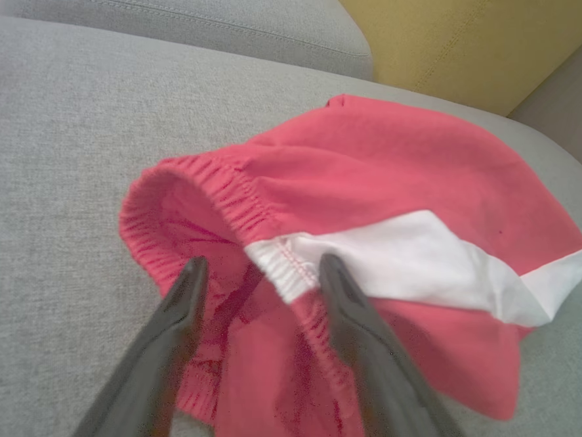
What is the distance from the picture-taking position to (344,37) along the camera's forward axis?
0.56 m

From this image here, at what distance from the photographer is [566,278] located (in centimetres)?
21.2

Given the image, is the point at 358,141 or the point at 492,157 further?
the point at 492,157

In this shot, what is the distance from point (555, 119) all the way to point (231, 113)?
2.426 feet

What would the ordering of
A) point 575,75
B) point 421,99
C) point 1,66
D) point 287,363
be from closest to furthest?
point 287,363, point 1,66, point 421,99, point 575,75

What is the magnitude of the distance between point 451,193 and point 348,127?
0.207 ft

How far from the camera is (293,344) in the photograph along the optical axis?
100 millimetres

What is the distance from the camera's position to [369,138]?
0.510 feet

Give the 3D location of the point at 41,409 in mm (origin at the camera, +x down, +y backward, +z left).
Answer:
(63, -93, 82)

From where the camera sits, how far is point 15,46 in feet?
0.63

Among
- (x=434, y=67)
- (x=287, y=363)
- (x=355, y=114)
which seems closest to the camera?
(x=287, y=363)

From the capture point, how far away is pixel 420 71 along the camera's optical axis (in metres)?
0.59

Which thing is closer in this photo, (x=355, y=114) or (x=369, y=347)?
(x=369, y=347)

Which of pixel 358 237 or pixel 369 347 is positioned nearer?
pixel 369 347

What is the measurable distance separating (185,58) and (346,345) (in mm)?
264

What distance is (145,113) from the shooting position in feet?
0.64

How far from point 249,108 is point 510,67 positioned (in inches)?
22.78

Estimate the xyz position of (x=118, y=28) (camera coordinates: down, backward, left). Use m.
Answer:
(-0.233, -0.381, 0.210)

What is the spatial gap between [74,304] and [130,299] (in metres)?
0.02

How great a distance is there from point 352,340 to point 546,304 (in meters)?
0.18

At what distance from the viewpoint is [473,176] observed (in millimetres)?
183

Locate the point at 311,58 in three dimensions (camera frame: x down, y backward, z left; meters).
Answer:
(-0.251, -0.519, -0.031)

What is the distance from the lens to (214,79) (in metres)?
0.25
